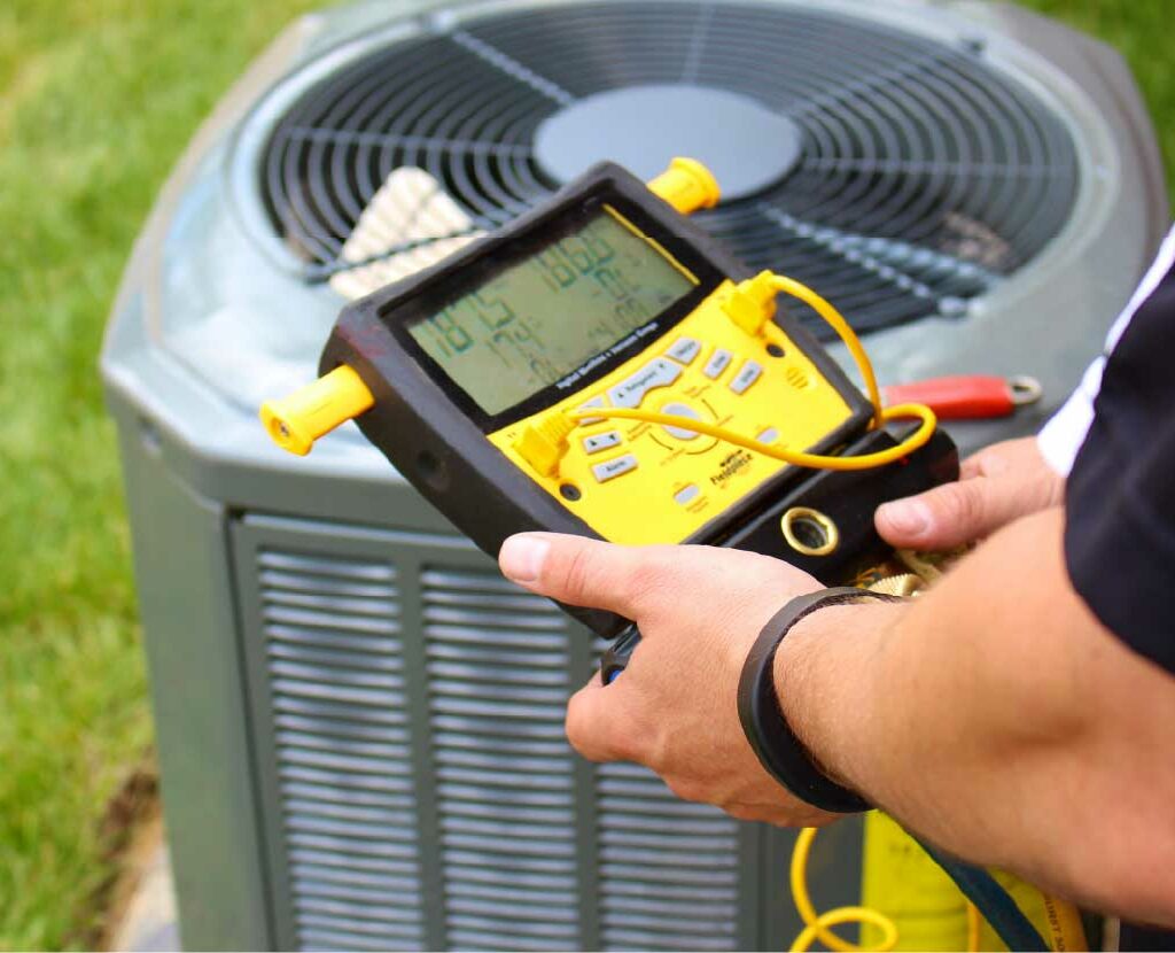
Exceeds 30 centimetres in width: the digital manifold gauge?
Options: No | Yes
No
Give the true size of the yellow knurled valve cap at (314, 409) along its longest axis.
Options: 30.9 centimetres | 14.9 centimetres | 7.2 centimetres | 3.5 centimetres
3.5 centimetres
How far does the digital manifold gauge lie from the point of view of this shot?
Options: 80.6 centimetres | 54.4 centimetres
80.6 centimetres
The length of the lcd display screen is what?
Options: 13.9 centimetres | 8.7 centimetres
8.7 centimetres
